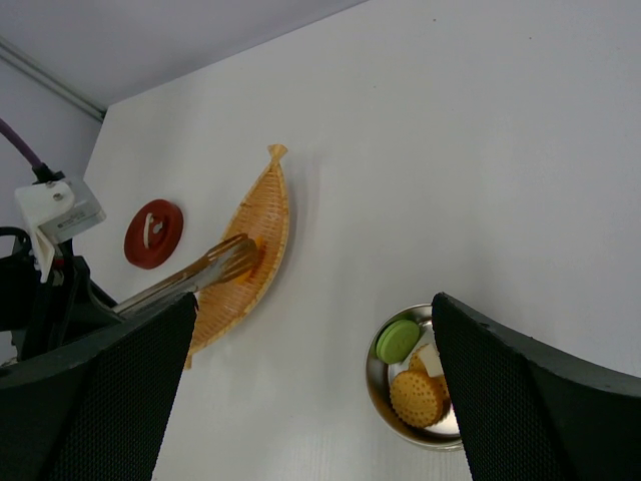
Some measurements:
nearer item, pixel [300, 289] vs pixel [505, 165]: pixel [505, 165]
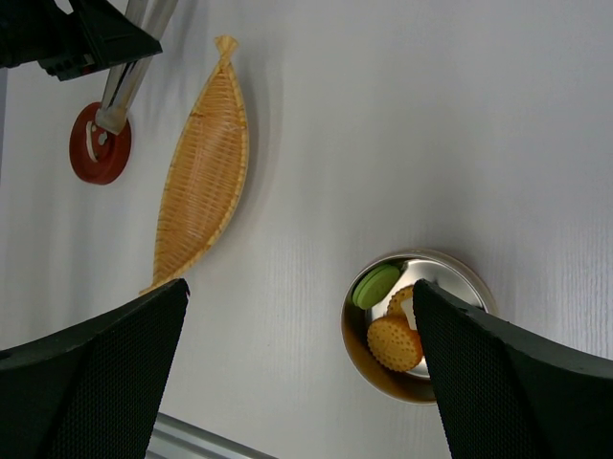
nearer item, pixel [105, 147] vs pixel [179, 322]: pixel [179, 322]
